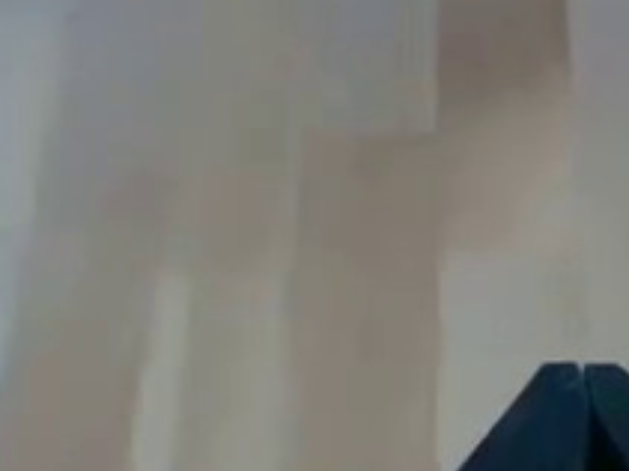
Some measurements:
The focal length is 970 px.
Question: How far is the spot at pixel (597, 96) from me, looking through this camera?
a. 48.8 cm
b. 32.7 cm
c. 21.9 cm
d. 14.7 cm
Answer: b.

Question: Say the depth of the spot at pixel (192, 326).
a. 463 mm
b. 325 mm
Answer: b.

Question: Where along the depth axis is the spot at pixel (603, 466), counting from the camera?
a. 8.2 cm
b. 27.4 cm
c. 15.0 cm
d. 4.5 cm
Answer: a.

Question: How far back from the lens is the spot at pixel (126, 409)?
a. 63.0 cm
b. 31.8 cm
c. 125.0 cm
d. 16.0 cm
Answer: b.

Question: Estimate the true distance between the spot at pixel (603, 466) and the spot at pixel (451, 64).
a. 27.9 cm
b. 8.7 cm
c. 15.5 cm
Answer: a.

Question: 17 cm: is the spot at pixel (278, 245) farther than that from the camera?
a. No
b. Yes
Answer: b.

